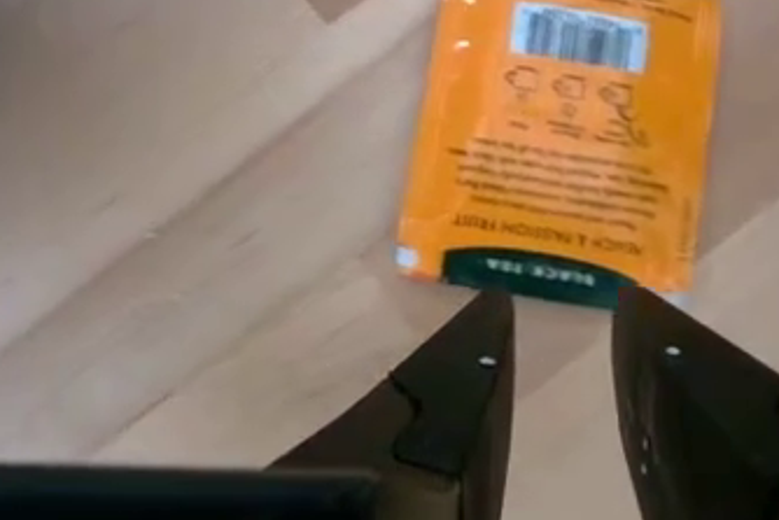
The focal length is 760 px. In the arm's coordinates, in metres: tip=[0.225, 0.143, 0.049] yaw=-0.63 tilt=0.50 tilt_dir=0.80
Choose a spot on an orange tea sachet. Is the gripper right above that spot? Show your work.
Orange tea sachet: pixel (556, 124)
Where the gripper would land: (503, 319)
Error right in the picture ≈ 0.012 m
Error up in the picture ≈ 0.043 m
Picture right, in the arm's axes = (cos(yaw), sin(yaw)) = (cos(-0.63), sin(-0.63)) = (0.808, -0.589)
Picture up, in the arm's axes = (-sin(yaw), cos(yaw)) = (0.589, 0.808)
Move = error right · picture right + error up · picture up = 0.012 · (0.808, -0.589) + 0.043 · (0.589, 0.808) = (0.035, 0.028) m
Target = tip + move = (0.225, 0.143) + (0.035, 0.028) = (0.260, 0.171) m
Length of the move = √(0.035² + 0.028²) = 0.045 m
Lined up (within 0.02 m)? 0.045 ≥ 0.02, so no
